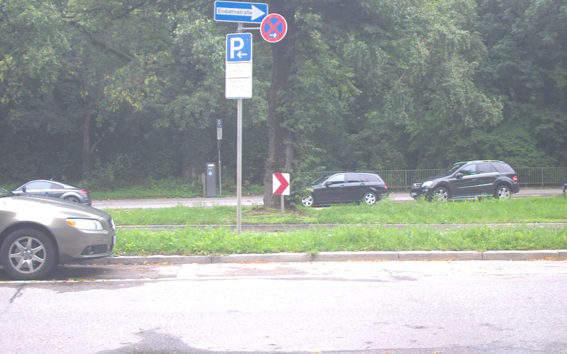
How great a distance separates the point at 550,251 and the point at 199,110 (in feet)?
110

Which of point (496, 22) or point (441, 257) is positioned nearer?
point (441, 257)

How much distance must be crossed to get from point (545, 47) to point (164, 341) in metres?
50.7

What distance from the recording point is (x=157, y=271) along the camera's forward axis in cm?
1457

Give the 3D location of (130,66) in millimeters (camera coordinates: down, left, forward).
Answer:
(-5728, 7957, 55224)

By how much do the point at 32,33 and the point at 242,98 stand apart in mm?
10095

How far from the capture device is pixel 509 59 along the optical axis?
6119 cm

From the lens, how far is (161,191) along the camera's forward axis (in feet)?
166

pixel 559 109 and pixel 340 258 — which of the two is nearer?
pixel 340 258

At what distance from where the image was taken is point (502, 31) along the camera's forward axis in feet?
189

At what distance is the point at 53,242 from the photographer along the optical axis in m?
12.7

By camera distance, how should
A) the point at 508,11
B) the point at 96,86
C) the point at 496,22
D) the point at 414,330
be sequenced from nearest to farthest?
1. the point at 414,330
2. the point at 96,86
3. the point at 508,11
4. the point at 496,22

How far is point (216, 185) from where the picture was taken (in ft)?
162

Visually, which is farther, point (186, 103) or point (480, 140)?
point (480, 140)

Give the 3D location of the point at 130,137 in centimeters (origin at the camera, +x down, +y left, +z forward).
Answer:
(-203, 797, 5543)

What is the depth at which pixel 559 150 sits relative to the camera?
57889mm

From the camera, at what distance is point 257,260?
48.9 feet

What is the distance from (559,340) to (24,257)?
6.65 metres

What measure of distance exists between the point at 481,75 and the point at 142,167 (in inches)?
677

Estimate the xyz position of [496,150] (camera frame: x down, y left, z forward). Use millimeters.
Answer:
(-1398, -11336, 56679)

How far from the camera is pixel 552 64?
6239 cm

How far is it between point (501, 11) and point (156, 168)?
26539 millimetres

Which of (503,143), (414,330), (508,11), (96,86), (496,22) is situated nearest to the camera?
(414,330)
